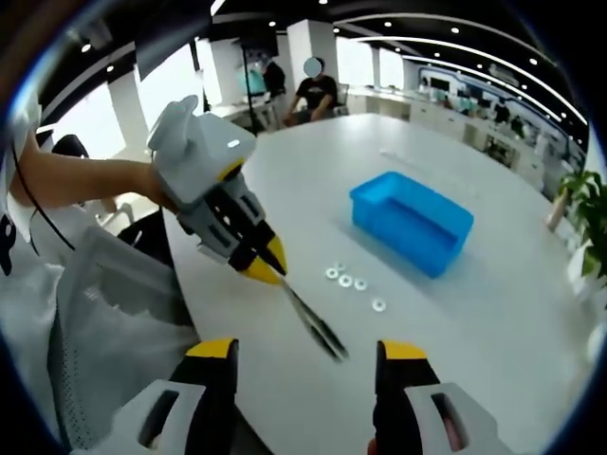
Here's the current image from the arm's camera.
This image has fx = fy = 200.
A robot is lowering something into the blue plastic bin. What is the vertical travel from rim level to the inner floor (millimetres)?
50
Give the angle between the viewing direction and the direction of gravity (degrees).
48
